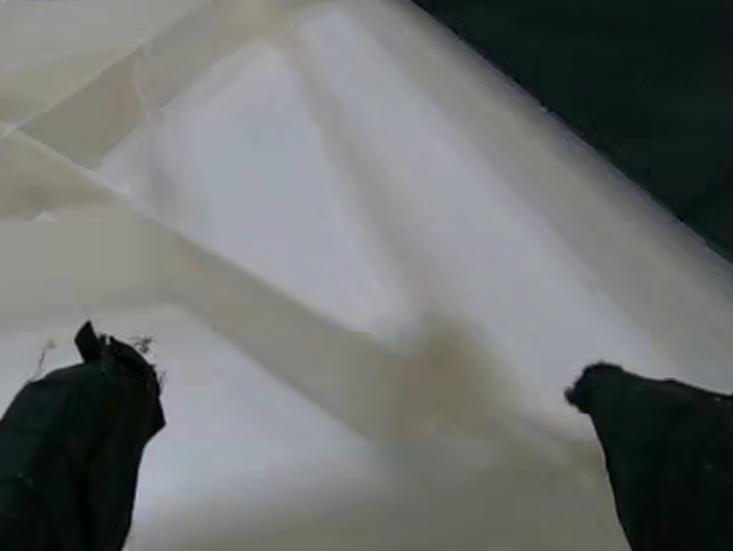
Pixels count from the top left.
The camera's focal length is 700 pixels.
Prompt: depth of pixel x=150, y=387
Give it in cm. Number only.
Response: 10.0

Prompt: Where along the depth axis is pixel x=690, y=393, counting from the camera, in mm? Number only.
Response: 83

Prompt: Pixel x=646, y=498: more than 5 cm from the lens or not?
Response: yes

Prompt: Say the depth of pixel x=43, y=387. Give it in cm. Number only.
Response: 8.0

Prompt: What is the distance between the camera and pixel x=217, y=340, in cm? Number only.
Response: 17.5

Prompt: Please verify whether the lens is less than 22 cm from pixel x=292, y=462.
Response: yes

